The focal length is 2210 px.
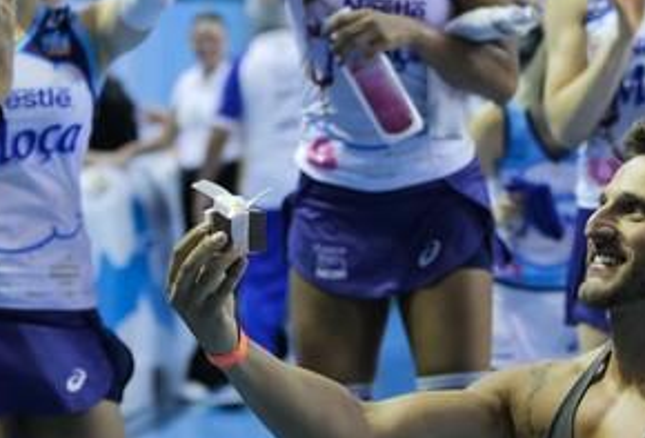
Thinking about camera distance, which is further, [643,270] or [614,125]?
[614,125]

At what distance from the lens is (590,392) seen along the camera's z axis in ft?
9.75

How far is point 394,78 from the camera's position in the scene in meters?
4.75

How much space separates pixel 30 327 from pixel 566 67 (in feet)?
5.03

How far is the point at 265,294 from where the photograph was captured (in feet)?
30.0

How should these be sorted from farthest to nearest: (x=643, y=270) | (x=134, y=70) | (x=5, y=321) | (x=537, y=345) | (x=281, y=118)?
(x=134, y=70) → (x=281, y=118) → (x=537, y=345) → (x=5, y=321) → (x=643, y=270)

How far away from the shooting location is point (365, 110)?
478 cm

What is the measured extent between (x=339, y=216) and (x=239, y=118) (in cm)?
512

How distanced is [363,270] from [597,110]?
66 centimetres

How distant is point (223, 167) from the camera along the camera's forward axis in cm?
1029

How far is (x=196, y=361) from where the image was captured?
10.00 m

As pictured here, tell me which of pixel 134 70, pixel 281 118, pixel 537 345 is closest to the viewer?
pixel 537 345

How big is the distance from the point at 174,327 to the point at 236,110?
41.7 inches

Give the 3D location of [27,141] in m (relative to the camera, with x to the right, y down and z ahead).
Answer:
(-0.58, -0.15, 4.37)

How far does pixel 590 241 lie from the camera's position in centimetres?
291

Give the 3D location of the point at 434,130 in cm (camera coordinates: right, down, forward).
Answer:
(25, -20, 485)

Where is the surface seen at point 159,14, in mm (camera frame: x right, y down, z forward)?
(-317, -397, 4271)

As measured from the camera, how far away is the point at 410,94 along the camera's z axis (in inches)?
190

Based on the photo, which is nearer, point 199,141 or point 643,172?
point 643,172

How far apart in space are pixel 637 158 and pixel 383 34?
1723 mm

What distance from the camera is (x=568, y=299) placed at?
5293 mm

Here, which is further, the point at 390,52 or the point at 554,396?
the point at 390,52

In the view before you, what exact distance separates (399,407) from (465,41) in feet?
6.07
